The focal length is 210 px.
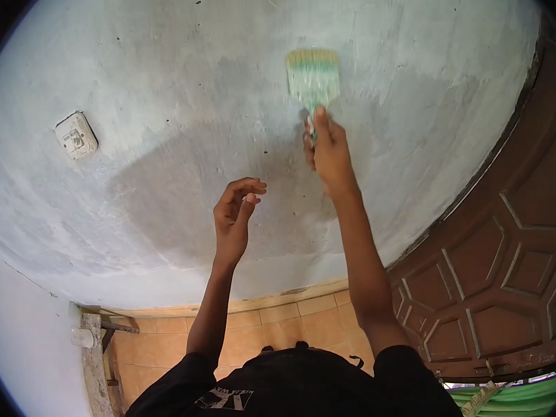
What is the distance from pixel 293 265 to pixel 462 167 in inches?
29.62

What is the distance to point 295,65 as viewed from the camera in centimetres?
23.2

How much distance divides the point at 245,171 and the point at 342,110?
8.04 inches

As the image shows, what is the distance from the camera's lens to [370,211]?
602mm

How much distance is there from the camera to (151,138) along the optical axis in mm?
285

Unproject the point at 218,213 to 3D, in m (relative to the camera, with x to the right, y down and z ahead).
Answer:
(-0.091, 0.007, 0.321)

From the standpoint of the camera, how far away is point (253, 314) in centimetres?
145.7

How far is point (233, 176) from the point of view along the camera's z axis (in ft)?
1.300

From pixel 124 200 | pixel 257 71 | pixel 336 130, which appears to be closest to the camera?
pixel 257 71

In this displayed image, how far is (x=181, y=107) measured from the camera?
25.9 cm

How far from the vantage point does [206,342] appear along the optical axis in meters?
0.362

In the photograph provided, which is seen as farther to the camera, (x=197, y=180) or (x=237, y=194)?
(x=197, y=180)

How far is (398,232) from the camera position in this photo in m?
0.807

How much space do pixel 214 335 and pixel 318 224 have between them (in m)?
0.406

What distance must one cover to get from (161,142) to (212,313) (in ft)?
1.030

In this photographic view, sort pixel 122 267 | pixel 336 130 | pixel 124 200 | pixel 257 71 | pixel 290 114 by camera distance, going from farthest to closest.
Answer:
1. pixel 122 267
2. pixel 124 200
3. pixel 290 114
4. pixel 336 130
5. pixel 257 71

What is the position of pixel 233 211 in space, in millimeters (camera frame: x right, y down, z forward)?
(-69, 5, 327)

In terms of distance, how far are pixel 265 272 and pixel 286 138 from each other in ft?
2.220

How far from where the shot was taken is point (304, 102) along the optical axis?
0.264 m

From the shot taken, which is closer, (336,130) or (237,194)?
(336,130)

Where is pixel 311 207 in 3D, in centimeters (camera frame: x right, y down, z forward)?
(8.5, -0.2, 53.3)

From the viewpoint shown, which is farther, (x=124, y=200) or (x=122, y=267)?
(x=122, y=267)

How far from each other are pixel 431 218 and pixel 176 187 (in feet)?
3.115
